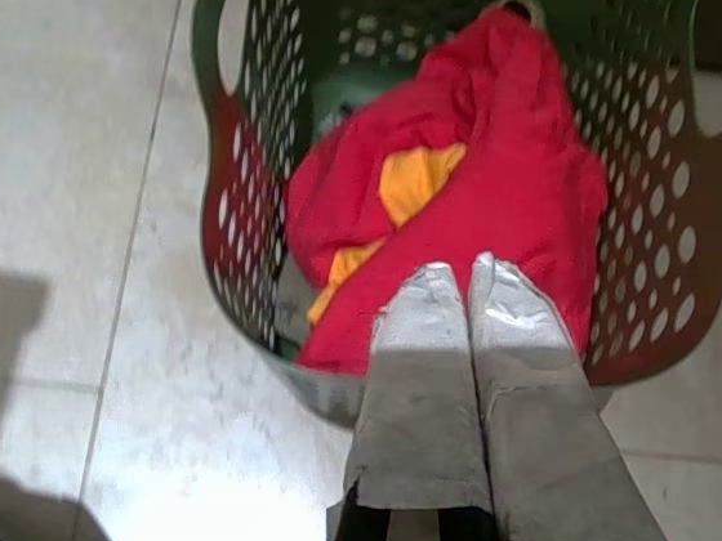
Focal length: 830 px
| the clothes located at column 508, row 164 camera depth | 0.583 m |
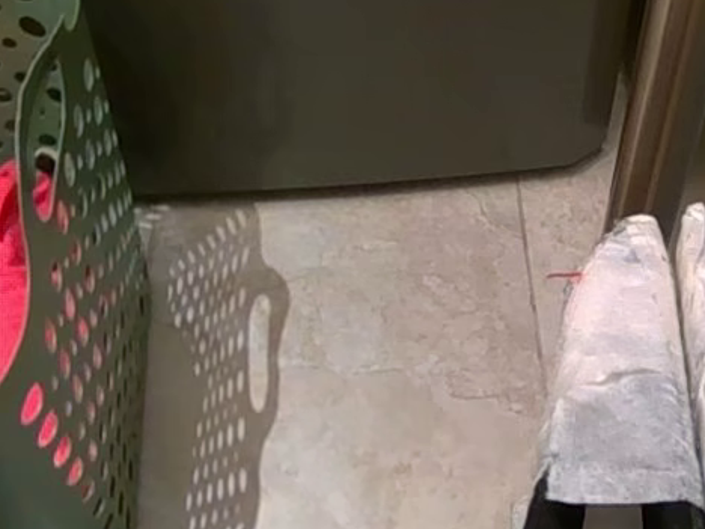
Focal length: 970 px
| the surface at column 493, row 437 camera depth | 0.820 m |
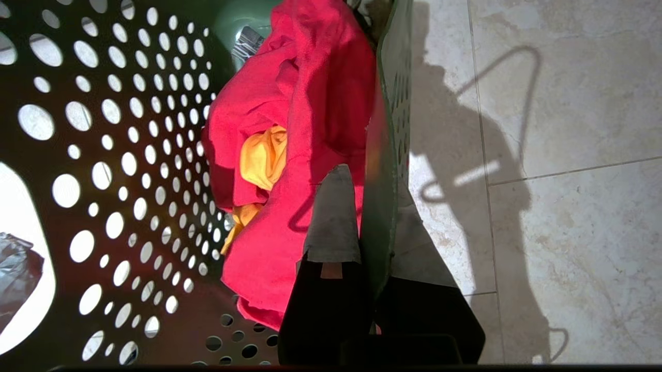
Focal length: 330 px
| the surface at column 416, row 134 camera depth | 0.580 m |
